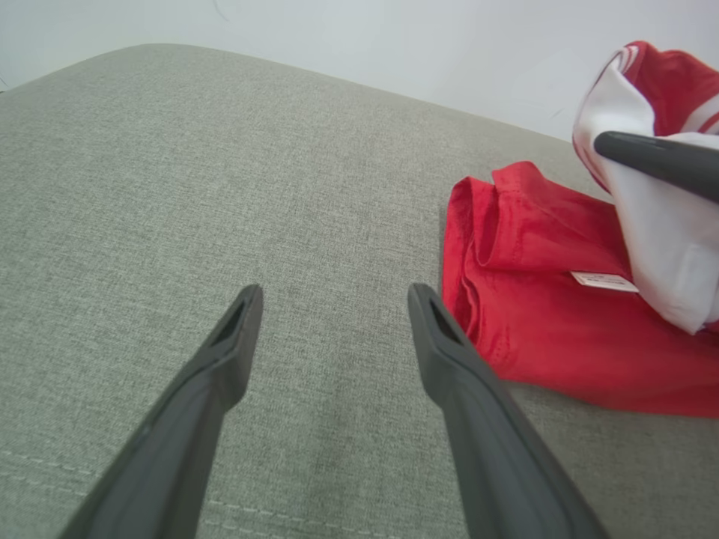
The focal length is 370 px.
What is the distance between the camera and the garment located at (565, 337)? 17.3 cm.
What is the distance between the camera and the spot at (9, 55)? 57.1 cm.
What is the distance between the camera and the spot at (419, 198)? 24.2 cm.
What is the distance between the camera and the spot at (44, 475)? 11.3 cm.
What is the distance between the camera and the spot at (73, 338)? 13.9 cm.
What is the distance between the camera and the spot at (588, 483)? 15.8 cm.
